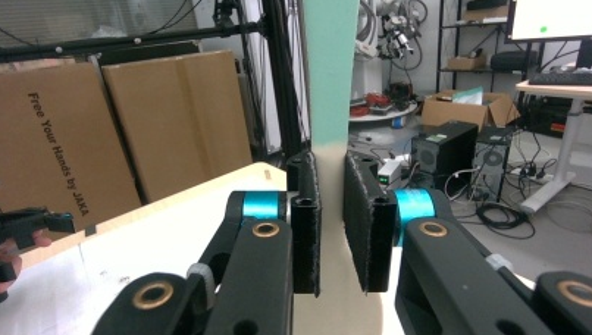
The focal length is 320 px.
the point at (x=528, y=184) z distance from camera:
1746 mm
the point at (x=40, y=257) depth (from camera):
585 mm
the utensil at pixel (x=331, y=66) z distance from camera:
89 mm
distance between the point at (x=55, y=169) and the utensil at pixel (x=331, y=66):
1994 mm
camera depth of the point at (x=28, y=269):
551 mm
